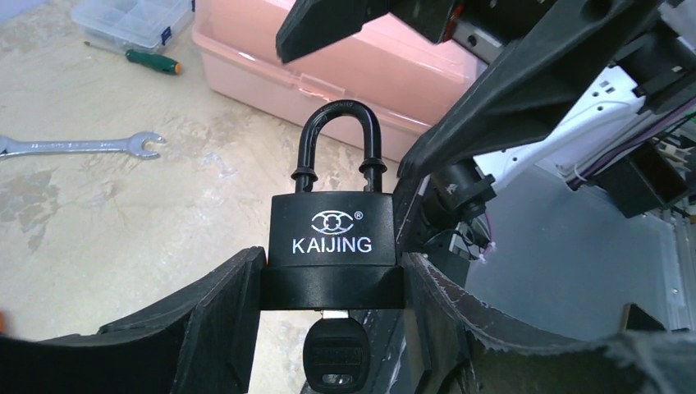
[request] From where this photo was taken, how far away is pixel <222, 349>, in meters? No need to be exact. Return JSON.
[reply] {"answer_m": 0.09}
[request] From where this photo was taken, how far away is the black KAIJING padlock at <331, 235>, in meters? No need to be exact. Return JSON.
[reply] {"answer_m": 0.14}
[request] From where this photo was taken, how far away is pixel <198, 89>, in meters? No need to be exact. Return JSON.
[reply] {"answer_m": 0.61}
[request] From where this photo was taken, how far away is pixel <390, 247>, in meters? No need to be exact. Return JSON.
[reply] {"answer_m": 0.14}
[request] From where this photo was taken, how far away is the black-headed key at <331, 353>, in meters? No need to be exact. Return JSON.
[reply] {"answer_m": 0.14}
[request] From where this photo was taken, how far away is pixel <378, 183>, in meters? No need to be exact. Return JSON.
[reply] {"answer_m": 0.16}
